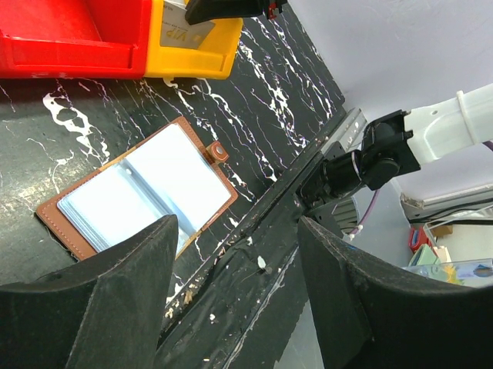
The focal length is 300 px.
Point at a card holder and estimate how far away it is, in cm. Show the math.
Location: (158, 180)
Edge pixels: (73, 253), (226, 156)
Size in pixels = √((226 - 73)² + (253 - 156)²) = 181 px
Actual size ≈ 16.0 cm
Depth = focal length × actual size / size in pixels = 300 × 16.0 / 181 = 26.5 cm
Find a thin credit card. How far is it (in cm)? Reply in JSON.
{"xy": [182, 34], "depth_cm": 33.3}
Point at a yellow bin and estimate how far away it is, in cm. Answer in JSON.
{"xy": [208, 61], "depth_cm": 33.8}
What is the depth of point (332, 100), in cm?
63.7
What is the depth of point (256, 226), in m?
0.37
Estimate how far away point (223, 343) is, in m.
0.29
